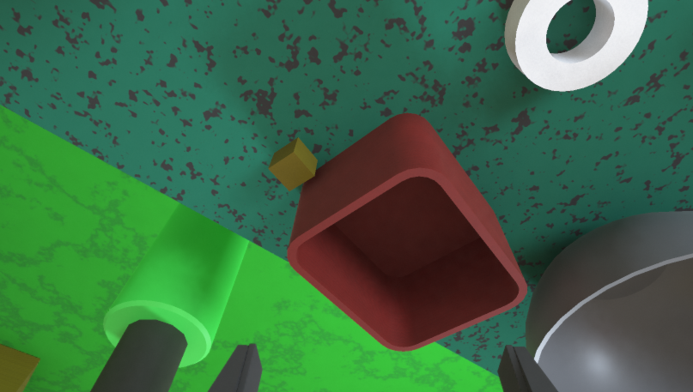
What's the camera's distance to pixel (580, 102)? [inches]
9.4 in
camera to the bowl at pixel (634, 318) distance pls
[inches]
12.7 in
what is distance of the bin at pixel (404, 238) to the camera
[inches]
11.7 in
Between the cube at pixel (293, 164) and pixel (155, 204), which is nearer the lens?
the cube at pixel (293, 164)
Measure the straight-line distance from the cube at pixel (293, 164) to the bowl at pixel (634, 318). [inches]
11.8 in
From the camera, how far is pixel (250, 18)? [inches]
8.6 in
